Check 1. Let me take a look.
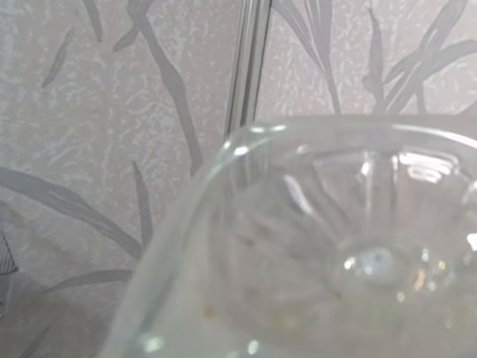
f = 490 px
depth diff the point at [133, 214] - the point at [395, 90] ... 233 millimetres
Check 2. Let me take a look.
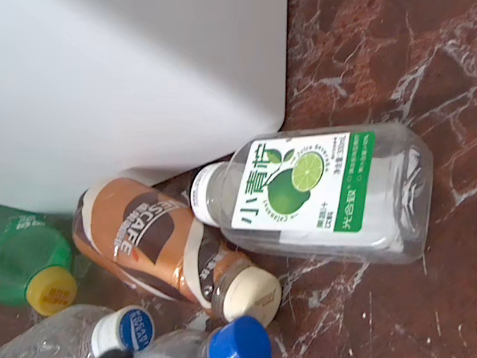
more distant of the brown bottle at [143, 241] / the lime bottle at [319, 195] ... the brown bottle
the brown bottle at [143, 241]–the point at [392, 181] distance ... 173 millimetres
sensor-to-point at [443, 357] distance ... 242 millimetres
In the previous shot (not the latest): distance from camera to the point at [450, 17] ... 483 millimetres
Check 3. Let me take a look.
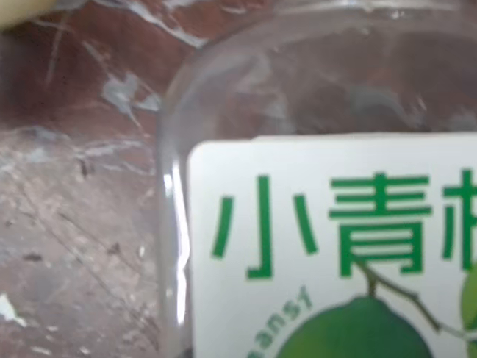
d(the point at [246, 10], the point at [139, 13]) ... 24 millimetres
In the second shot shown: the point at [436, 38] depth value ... 296 millimetres
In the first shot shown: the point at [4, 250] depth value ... 674 millimetres
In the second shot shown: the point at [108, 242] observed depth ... 369 millimetres
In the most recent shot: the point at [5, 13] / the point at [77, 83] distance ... 27 millimetres
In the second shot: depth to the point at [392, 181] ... 243 millimetres
